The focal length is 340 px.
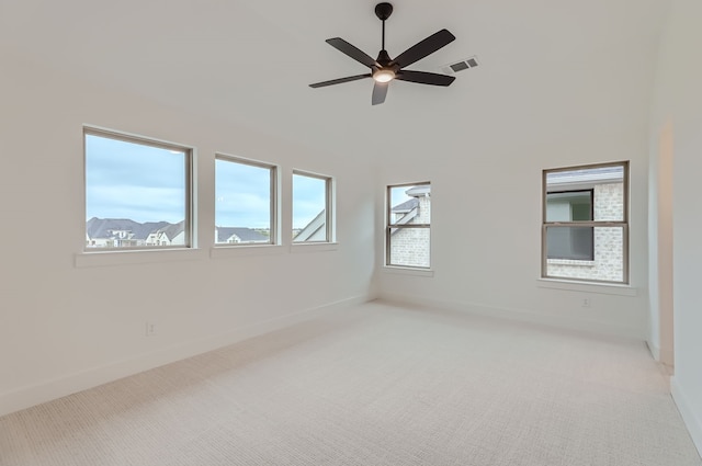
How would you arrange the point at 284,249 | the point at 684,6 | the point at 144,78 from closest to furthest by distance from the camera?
1. the point at 684,6
2. the point at 144,78
3. the point at 284,249

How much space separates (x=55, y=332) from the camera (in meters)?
2.60

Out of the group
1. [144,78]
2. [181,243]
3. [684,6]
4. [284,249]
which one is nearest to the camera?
[684,6]

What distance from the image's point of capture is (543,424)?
2219 mm

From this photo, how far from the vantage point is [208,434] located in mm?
2115

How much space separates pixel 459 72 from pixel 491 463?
3526 millimetres

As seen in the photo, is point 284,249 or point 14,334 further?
point 284,249

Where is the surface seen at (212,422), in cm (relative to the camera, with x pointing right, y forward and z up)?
(-92, 224, -126)

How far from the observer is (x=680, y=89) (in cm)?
244

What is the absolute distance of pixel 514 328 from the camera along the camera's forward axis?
4.34 meters

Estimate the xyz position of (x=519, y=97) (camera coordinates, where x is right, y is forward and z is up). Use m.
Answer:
(1.93, 3.87, 1.56)

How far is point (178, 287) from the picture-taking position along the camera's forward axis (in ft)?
11.0

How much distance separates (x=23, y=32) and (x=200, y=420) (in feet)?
9.40

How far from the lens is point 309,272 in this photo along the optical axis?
485 cm

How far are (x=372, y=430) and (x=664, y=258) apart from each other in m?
3.19

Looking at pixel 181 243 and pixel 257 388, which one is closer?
pixel 257 388

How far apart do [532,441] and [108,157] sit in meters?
3.90

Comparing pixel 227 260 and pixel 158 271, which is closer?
pixel 158 271

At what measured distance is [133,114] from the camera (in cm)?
300

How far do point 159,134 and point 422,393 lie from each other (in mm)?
3279

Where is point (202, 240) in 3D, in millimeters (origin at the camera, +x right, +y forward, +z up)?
(-1569, 3561, -81)

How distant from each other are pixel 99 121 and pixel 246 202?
1.67m

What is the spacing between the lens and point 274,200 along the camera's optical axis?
14.6 feet
